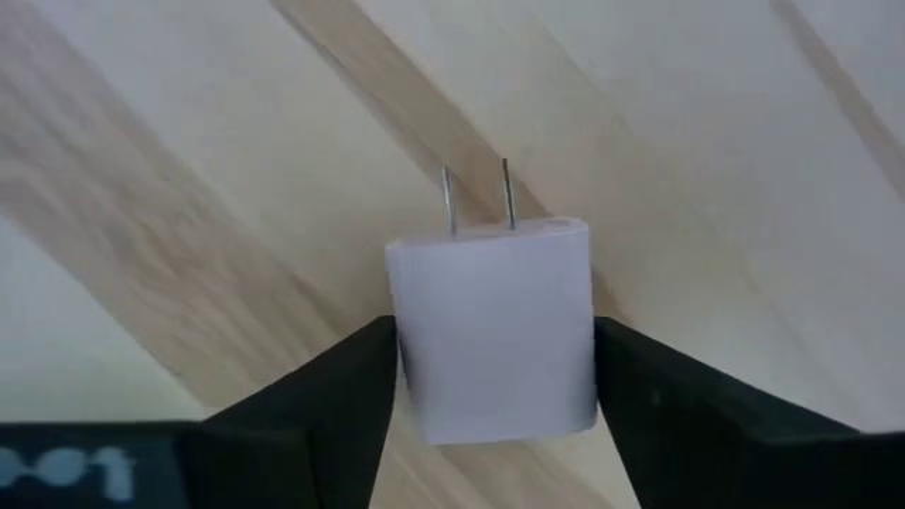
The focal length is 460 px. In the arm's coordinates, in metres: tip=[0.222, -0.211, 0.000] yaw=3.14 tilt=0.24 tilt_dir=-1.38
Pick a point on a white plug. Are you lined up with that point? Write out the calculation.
White plug: at (492, 328)
Spot straight below the gripper: (498, 338)
Error right in the image: about -0.002 m
Error up in the image: about 0.007 m
Image right, in the arm's axes = (cos(yaw), sin(yaw)) = (cos(3.14), sin(3.14)) = (-1.000, 0.002)
Image up, in the arm's axes = (-sin(yaw), cos(yaw)) = (-0.002, -1.000)
Move = error right * image right + error up * image up = -0.002 * (-1.000, 0.002) + 0.007 * (-0.002, -1.000) = (0.002, -0.007) m
Goal = tip + move = (0.222, -0.211) + (0.002, -0.007) = (0.224, -0.218) m
Distance to move = sqrt(0.002^2 + (-0.007)^2) = 0.007 m
Lined up (within 0.02 m)? 0.007 < 0.02, so yes
